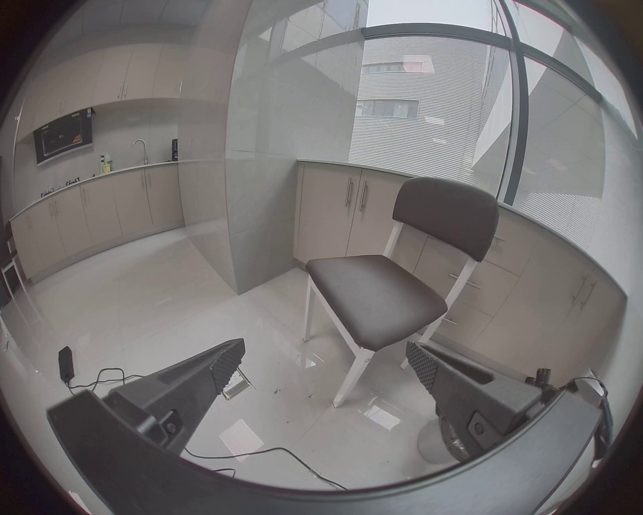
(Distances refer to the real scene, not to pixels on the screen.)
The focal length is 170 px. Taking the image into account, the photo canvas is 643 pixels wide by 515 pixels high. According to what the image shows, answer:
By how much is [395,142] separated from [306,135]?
66.1 cm

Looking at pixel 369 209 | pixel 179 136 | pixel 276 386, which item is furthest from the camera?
pixel 179 136

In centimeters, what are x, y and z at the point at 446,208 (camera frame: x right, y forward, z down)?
(40.7, 47.5, -15.9)

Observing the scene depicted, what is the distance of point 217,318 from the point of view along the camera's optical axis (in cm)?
82.0

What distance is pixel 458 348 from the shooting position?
0.749m

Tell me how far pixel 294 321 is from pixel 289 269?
0.491m

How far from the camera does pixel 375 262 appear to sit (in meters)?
0.654

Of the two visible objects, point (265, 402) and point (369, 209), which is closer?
point (265, 402)

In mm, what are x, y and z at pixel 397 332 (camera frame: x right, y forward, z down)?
(177, 362, 174)

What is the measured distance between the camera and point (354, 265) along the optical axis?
597mm

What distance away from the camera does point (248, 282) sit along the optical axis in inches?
40.78

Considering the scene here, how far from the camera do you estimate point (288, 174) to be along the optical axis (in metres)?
0.951

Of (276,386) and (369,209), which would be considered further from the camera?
(369,209)

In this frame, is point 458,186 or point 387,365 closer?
point 458,186

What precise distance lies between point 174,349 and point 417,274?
3.954 ft

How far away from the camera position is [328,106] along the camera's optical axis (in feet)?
3.043

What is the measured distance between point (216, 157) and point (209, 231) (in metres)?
0.497

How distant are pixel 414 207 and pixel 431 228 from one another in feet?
0.362

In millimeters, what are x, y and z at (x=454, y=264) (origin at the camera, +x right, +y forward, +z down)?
(579, 633, 29)

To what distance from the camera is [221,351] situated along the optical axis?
7.3cm

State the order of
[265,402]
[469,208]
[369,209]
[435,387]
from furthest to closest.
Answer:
[369,209], [265,402], [469,208], [435,387]

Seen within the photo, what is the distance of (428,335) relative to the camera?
570 mm

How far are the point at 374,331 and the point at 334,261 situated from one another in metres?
0.296
